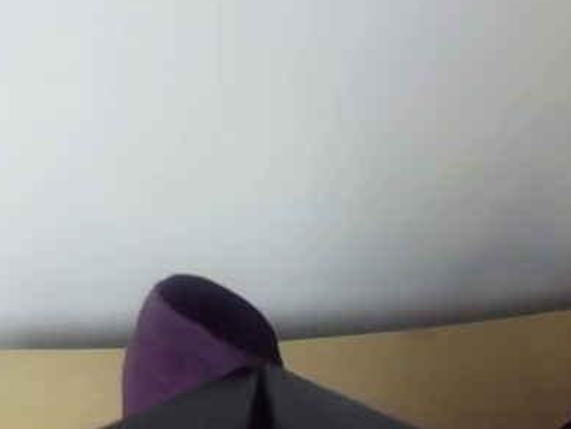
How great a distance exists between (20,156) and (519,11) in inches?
25.49

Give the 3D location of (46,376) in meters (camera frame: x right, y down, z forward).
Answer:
(-0.273, 0.183, 0.519)

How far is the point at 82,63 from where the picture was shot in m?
0.520

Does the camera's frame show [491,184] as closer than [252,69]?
No

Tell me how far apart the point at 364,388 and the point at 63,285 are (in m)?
0.421

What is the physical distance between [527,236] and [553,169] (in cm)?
11.7

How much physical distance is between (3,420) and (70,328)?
238 mm

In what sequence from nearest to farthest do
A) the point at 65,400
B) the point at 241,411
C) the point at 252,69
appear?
the point at 241,411
the point at 65,400
the point at 252,69

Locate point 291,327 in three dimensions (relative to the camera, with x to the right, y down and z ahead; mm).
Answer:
(10, 168, 750)

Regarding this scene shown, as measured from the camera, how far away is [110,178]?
1.941 feet

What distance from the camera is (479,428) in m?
0.510

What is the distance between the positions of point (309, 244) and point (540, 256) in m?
0.402

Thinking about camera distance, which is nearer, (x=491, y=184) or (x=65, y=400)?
(x=65, y=400)

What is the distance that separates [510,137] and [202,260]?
1.494 ft

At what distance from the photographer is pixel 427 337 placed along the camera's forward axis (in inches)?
25.13

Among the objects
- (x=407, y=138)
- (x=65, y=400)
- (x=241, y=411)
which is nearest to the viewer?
(x=241, y=411)

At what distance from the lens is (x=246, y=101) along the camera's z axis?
0.576m

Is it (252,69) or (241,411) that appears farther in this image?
(252,69)

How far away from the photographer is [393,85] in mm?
595

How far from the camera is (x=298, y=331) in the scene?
75.6cm

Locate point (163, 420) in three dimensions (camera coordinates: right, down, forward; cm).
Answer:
(-1.6, 2.8, 6.4)

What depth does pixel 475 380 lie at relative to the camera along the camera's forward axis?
0.574 meters

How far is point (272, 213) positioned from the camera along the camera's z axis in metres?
0.652
